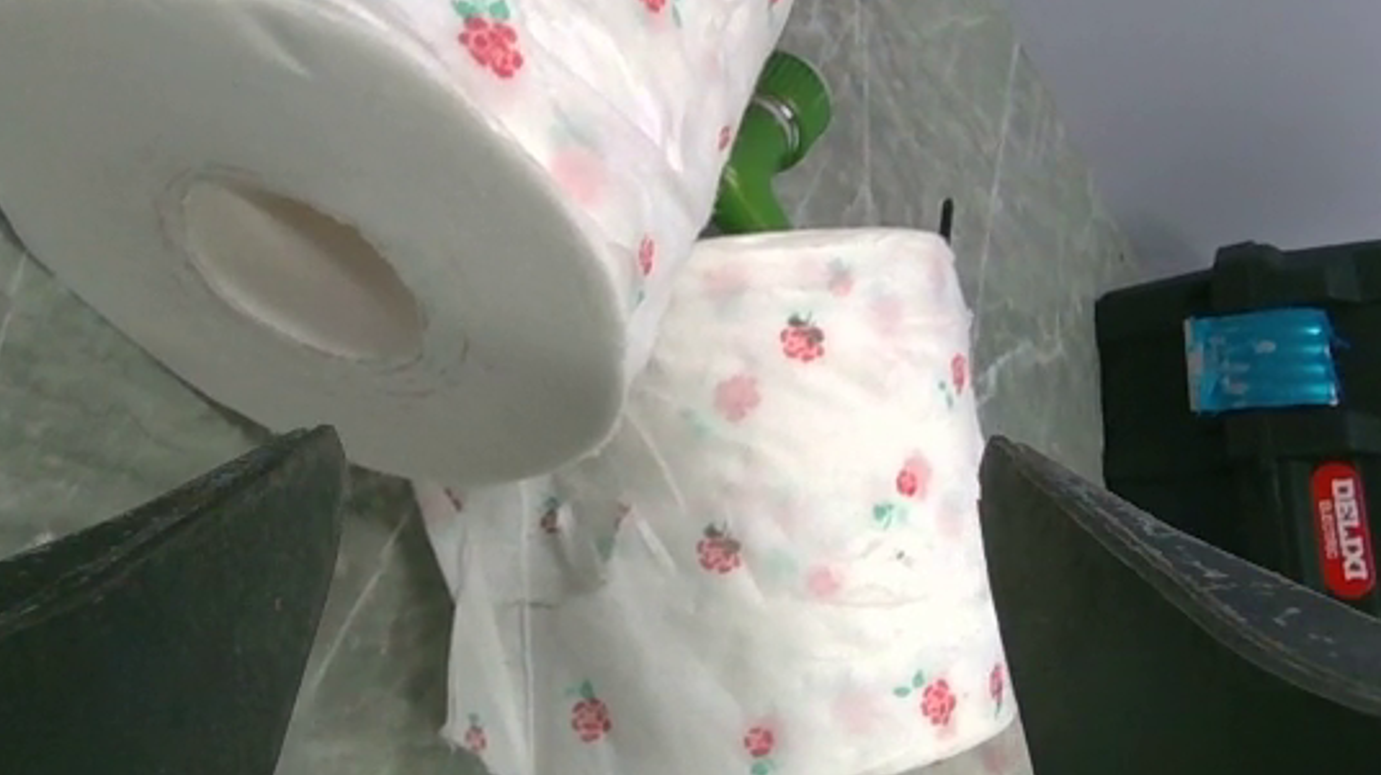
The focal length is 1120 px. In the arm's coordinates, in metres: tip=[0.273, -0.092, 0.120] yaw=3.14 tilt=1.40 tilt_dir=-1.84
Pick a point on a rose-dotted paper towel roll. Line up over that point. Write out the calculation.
Rose-dotted paper towel roll: at (361, 91)
Going straight down, the gripper lands at: (170, 535)
Gap right in the image ~ -0.042 m (measured in the arm's xy plane; from this camera angle, the point appears right of the landing spot)
Gap up in the image ~ 0.041 m
Image right, in the arm's axes = (cos(yaw), sin(yaw)) = (cos(3.14), sin(3.14)) = (-1.000, 0.002)
Image up, in the arm's axes = (-sin(yaw), cos(yaw)) = (-0.002, -1.000)
Move = gap right * image right + gap up * image up = -0.042 * (-1.000, 0.002) + 0.041 * (-0.002, -1.000) = (0.042, -0.041) m
Goal = tip + move = (0.273, -0.092) + (0.042, -0.041) = (0.315, -0.133) m
Distance to move = sqrt(0.042**2 + (-0.041)**2) = 0.059 m
Lined up already (within 0.02 m)? 0.059 >= 0.02, so no
